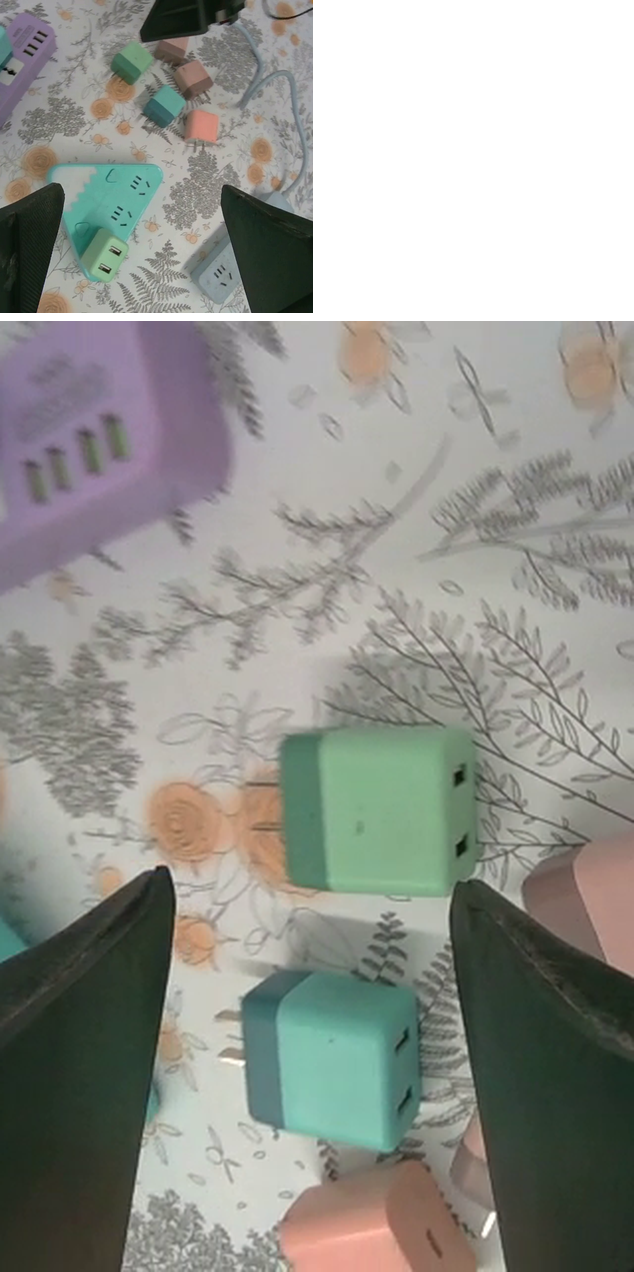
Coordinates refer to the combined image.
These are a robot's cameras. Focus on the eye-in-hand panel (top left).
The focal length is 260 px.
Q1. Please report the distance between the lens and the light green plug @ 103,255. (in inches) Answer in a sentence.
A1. Looking through the camera, the light green plug @ 103,255 is about 9.1 inches away.

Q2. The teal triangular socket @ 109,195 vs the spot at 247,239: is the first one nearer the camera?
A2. no

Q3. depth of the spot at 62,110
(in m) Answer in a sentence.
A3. Seen from the camera, the spot at 62,110 lies at a depth of 0.325 metres.

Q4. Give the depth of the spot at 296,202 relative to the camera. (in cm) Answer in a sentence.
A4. The camera is separated from the spot at 296,202 by 41.6 centimetres.

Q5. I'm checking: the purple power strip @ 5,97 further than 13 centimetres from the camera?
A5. yes

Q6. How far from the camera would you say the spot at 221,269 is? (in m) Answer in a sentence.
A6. Relative to the camera, the spot at 221,269 sits at a depth of 0.324 metres.

